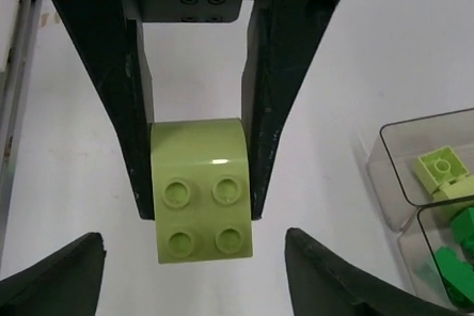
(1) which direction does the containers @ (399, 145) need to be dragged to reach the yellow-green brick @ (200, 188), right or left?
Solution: Left.
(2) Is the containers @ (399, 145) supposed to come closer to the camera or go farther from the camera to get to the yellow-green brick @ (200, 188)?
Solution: Closer.
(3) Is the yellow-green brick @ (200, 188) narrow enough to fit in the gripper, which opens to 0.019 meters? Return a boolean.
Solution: False
